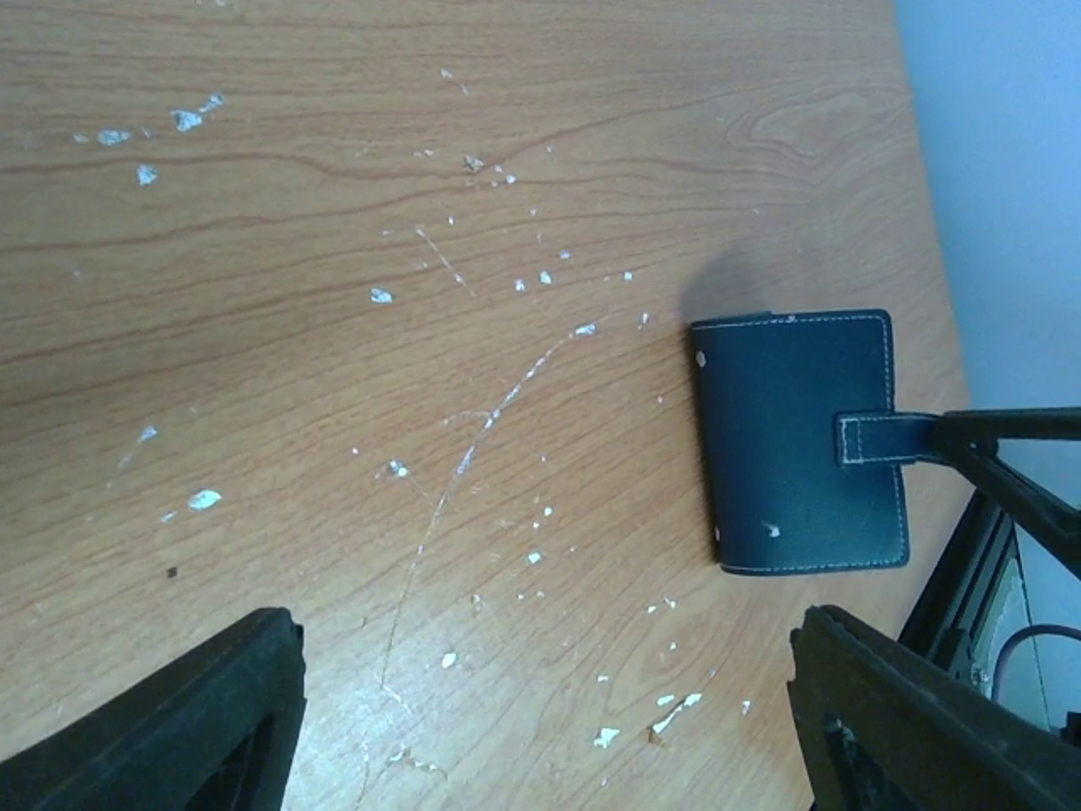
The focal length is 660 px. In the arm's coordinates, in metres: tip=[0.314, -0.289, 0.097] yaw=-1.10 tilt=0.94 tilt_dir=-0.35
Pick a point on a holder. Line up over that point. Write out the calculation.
Holder: pixel (794, 431)
Going straight down, the gripper lands at: (292, 594)
Gap right in the image ≈ 0.192 m
Gap up in the image ≈ 0.051 m
Image right, in the arm's axes = (cos(yaw), sin(yaw)) = (cos(-1.10), sin(-1.10)) = (0.454, -0.891)
Image up, in the arm's axes = (-sin(yaw), cos(yaw)) = (0.891, 0.454)
Move = gap right × image right + gap up × image up = 0.192 × (0.454, -0.891) + 0.051 × (0.891, 0.454) = (0.133, -0.148) m
Target = tip + move = (0.314, -0.289) + (0.133, -0.148) = (0.447, -0.437) m
Length of the move = √(0.133² + (-0.148)²) = 0.199 m
Already lined up (within 0.02 m)? 0.199 ≥ 0.02, so no
